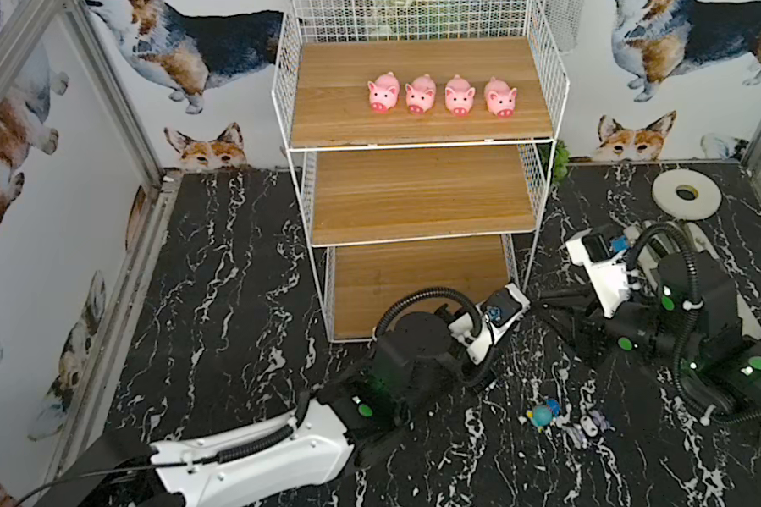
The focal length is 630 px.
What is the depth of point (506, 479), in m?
0.859
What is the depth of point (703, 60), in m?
1.104
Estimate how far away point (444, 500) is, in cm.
84.5
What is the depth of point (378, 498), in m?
0.847
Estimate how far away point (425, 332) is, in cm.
61.6
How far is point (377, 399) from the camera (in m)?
0.615
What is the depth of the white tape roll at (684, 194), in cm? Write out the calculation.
True size: about 12.5 cm
Edges: (650, 194), (719, 194)
Size in pixels = 719 - 650 = 69 px
Depth = focal length * true size / size in pixels = 630 * 12.5 / 69 = 114.1 cm
